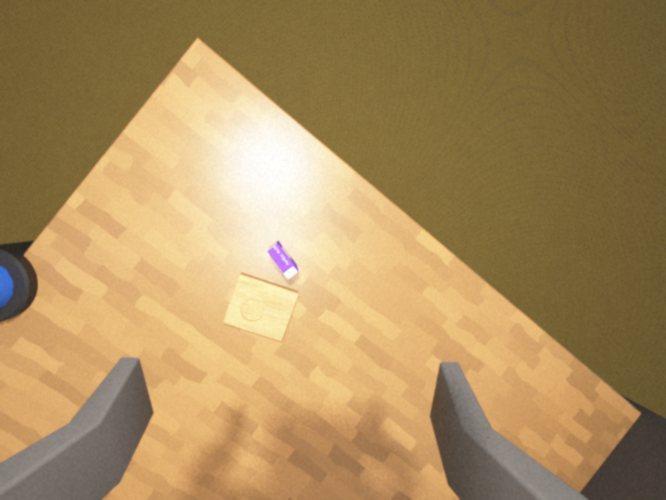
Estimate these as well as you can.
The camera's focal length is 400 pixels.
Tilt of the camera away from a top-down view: 9°
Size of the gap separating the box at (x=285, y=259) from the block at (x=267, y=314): 0.8 inches
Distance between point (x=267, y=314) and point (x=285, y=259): 3.4 inches
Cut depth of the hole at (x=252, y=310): 0.2 inches
